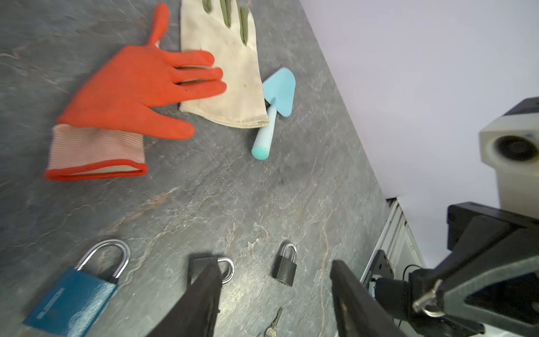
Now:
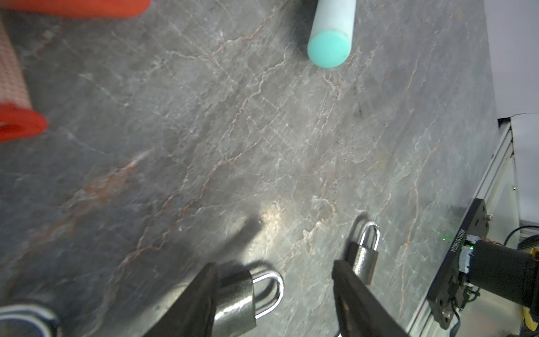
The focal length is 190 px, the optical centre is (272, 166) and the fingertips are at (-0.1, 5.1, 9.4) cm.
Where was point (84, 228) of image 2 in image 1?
[145, 216]
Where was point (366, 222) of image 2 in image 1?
[288, 244]
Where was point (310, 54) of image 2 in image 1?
[253, 153]
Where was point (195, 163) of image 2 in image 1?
[196, 195]
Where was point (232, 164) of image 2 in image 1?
[213, 198]
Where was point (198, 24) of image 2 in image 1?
[205, 140]
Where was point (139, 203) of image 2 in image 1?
[169, 209]
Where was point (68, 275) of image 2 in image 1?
[134, 236]
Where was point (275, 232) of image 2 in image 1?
[231, 239]
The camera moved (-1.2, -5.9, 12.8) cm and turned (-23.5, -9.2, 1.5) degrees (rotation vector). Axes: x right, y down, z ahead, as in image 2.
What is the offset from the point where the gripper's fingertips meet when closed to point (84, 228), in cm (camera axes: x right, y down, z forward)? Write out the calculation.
Match in image 1: (145, 216)
Lens distortion: small
Corrected for the turn = (145, 216) rotated by (23.5, 9.2, -1.5) degrees = (188, 138)
Shift in x = 188 − 84 = 104 px
Pixels from centre = 188 − 272 = -84 px
Depth = (focal length × move right − pixels from centre × move ahead) ÷ shift = (190 × (-1.2) − (-84) × 12.8) ÷ 104 = (-228 − (-1075.2)) ÷ 104 = 847.2 ÷ 104 = 8.1 cm
Right of the camera ≈ -8.1 cm
Down from the camera ≈ 2.5 cm
Offset = (right, down, depth) − fingertips = (-8.1, 2.5, 8.1) − (-0.1, 5.1, 9.4) = (-8.0, -2.6, -1.3) cm
Would the fingertips close on that exact spot? no
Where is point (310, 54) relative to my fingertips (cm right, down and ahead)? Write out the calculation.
Match in image 1: (253, 153)
Lens distortion: small
Corrected for the turn = (253, 153) rotated by (23.5, 9.2, -1.5) degrees = (282, 68)
Shift in x = 282 − 310 = -28 px
Pixels from centre = 282 − 272 = 10 px
Depth = (focal length × move right − pixels from centre × move ahead) ÷ shift = (190 × (-1.2) − 10 × 12.8) ÷ (-28) = (-228 − 128) ÷ (-28) = -356 ÷ (-28) = 12.7 cm
Right of the camera ≈ 2.5 cm
Down from the camera ≈ -7.0 cm
Offset = (right, down, depth) − fingertips = (2.5, -7.0, 12.7) − (-0.1, 5.1, 9.4) = (2.6, -12.1, 3.3) cm
Would the fingertips close on that exact spot? no
